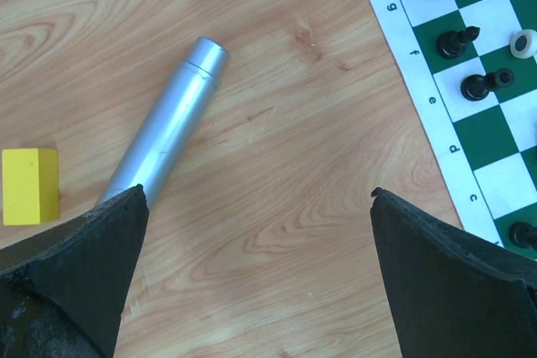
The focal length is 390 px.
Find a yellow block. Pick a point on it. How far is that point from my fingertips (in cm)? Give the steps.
Where the fingertips would meet: pixel (258, 197), depth: about 14.9 cm
Yellow block: pixel (29, 164), depth: about 25.4 cm
Forward = object depth - fingertip depth = 25.4 - 14.9 = 10.5 cm
Right of the fingertips: about -15.0 cm
Down from the fingertips: about -0.8 cm
Total distance = sqrt(forward^2 + right^2 + down^2) = sqrt(10.5^2 + (-15.0)^2 + (-0.8)^2) = 18.3 cm
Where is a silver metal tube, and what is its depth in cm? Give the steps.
Position in the image: (146, 164)
Edges: (146, 118), (188, 141)
Span in pixels = sqrt((188 - 146)^2 + (141 - 118)^2) = 48 px
Physical span: about 3.1 cm
Depth = focal length * physical span / span in pixels = 390 * 3.1 / 48 = 25.2 cm
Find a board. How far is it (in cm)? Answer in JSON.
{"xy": [508, 190], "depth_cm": 27.5}
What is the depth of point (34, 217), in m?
0.253
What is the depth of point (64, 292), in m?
0.085
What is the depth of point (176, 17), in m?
0.283
